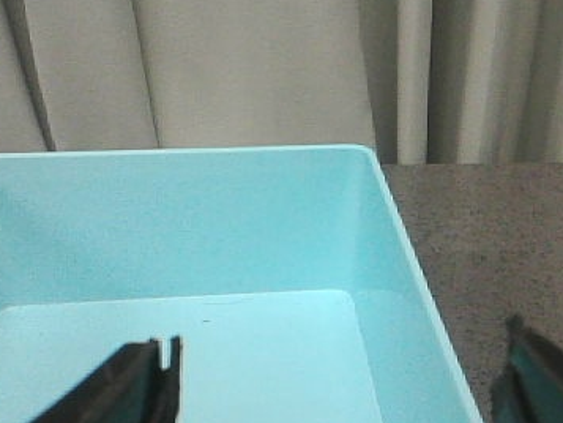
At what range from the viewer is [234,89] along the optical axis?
2.141 ft

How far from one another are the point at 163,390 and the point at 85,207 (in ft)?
1.215

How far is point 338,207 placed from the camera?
475 mm

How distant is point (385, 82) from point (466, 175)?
10.7 centimetres

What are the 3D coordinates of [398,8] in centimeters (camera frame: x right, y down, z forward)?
(9.6, -16.7, 63.3)

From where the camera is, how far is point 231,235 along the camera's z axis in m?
0.480

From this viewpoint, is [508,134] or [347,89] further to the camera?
[508,134]

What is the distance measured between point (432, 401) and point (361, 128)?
1.288 ft

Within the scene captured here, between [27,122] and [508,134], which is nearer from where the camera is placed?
[27,122]

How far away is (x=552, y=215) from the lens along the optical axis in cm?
59.8

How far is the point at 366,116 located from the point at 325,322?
9.86 inches

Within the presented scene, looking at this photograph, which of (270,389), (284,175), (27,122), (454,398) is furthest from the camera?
(27,122)

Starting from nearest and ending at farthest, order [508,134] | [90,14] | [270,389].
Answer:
1. [270,389]
2. [90,14]
3. [508,134]

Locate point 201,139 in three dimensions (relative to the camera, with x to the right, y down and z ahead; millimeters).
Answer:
(-70, -62, 678)

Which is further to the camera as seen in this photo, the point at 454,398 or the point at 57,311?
the point at 57,311

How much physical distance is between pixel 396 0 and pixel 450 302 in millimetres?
270

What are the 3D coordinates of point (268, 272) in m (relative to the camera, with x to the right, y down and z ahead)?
(-0.008, 0.039, 0.494)

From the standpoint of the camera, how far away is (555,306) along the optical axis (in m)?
0.491

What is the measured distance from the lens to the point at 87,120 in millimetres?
643

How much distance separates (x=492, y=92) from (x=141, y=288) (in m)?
0.357

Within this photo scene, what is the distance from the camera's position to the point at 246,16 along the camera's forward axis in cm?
62.2

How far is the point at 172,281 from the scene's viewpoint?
49.4 centimetres

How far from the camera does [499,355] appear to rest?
447 mm
